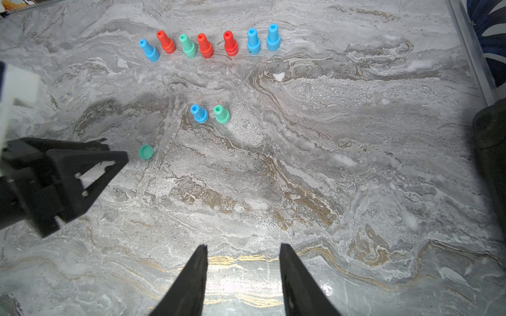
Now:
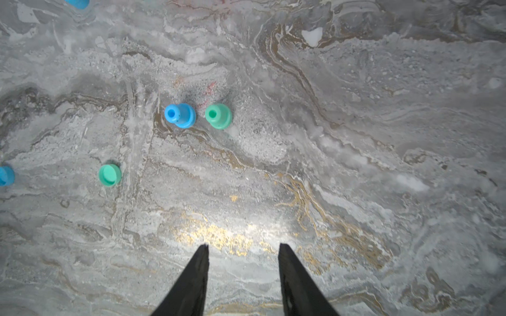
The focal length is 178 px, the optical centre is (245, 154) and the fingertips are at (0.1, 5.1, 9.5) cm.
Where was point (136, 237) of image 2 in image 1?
[153, 198]
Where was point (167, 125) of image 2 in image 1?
[189, 122]
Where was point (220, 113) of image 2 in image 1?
[222, 109]
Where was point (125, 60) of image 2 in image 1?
[171, 86]
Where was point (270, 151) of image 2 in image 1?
[252, 138]
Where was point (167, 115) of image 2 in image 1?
[192, 110]
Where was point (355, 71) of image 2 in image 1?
[304, 94]
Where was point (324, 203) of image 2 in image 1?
[287, 174]
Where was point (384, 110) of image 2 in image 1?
[322, 115]
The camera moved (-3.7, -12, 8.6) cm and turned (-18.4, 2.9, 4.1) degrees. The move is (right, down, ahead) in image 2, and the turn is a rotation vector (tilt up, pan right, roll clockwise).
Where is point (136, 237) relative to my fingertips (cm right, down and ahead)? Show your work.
Same point in image 1: (153, 198)
Lens distortion: small
Without the rotation = (153, 198) rotated by (18.4, -2.9, -4.1) degrees = (146, 147)
Parallax in y = 147 − 237 = -90 px
Pixels from centre = 147 − 154 = -7 px
Depth = (focal length × move down − pixels from centre × move ahead) / parallax = (178 × (-12) − (-7) × 8.6) / (-90) = (-2136 − (-60.2)) / (-90) = -2075.8 / (-90) = 23.1 cm
Right of the camera ≈ -14.2 cm
Down from the camera ≈ 10.1 cm
Offset = (right, down, depth) − fingertips = (-14.2, 10.1, 23.1) − (0.1, 5.1, 9.5) = (-14.3, 5.0, 13.6) cm
Is that point where the fingertips would close? no
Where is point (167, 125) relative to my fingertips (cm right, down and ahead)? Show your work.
Same point in image 1: (189, 122)
Lens distortion: small
Without the rotation = (189, 122) rotated by (18.4, -2.9, -4.1) degrees = (167, 61)
Parallax in y = 61 − 125 = -64 px
Pixels from centre = 61 − 154 = -93 px
Depth = (focal length × move down − pixels from centre × move ahead) / parallax = (178 × (-12) − (-93) × 8.6) / (-64) = (-2136 − (-799.8)) / (-64) = -1336.2 / (-64) = 20.9 cm
Right of the camera ≈ -9.2 cm
Down from the camera ≈ -3.2 cm
Offset = (right, down, depth) − fingertips = (-9.2, -3.2, 20.9) − (0.1, 5.1, 9.5) = (-9.3, -8.3, 11.4) cm
Is that point where the fingertips would close? no
